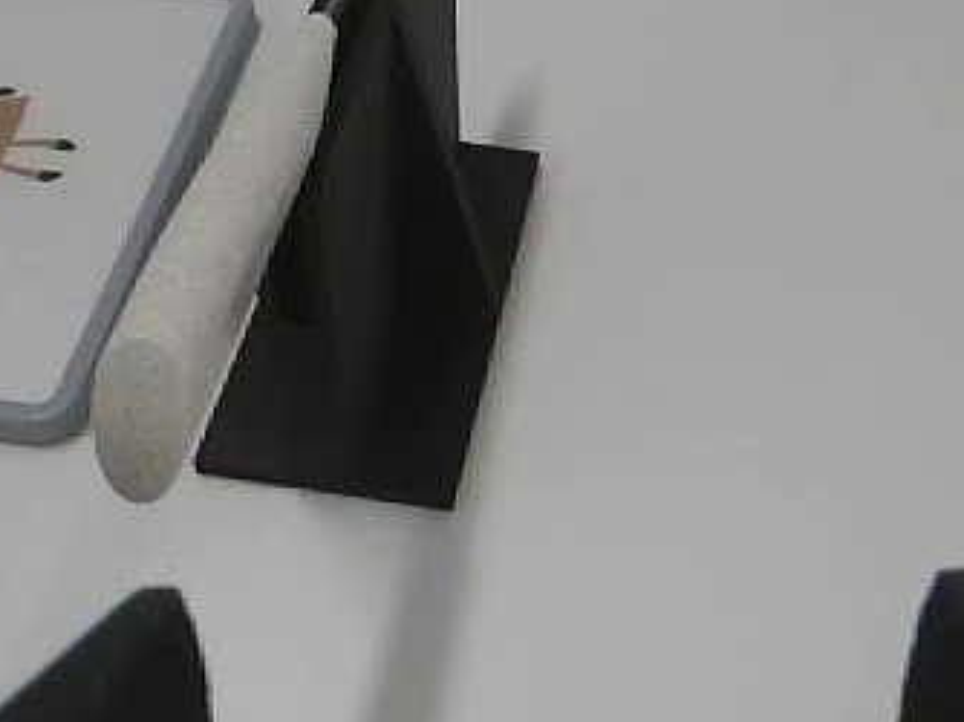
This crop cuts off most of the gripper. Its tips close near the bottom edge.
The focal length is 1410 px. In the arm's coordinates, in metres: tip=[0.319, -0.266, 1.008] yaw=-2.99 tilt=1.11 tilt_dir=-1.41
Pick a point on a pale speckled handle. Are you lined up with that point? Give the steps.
Pale speckled handle: at (174, 339)
Spot straight below the gripper: below the image
Offset right in the image ~ -0.071 m
Offset up in the image ~ 0.116 m
Image right, in the arm's axes = (cos(yaw), sin(yaw)) = (cos(-2.99), sin(-2.99)) = (-0.989, -0.151)
Image up, in the arm's axes = (-sin(yaw), cos(yaw)) = (0.151, -0.989)
Move = offset right * image right + offset up * image up = -0.071 * (-0.989, -0.151) + 0.116 * (0.151, -0.989) = (0.088, -0.104) m
Goal = tip + move = (0.319, -0.266) + (0.088, -0.104) = (0.407, -0.370) m
Distance to move = sqrt(0.088**2 + (-0.104)**2) = 0.136 m
Lined up (within 0.02 m)? 0.136 >= 0.02, so no
